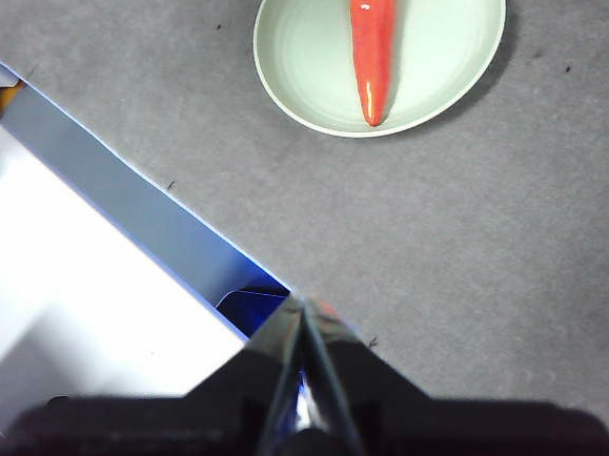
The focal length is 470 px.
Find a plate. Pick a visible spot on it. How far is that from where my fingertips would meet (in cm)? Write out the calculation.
Where the fingertips would meet: pixel (303, 305), depth ≈ 13.4 cm
Plate: pixel (450, 4), depth ≈ 38.6 cm
Forward = object depth − fingertip depth = 38.6 − 13.4 = 25.2 cm
Right of the fingertips ≈ 11.9 cm
Down from the fingertips ≈ -19.6 cm
Distance = √(forward² + right² + down²) = √(25.2² + 11.9² + (-19.6)²) = 34.1 cm
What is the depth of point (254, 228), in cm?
38.8
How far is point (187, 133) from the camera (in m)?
0.429
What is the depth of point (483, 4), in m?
0.368
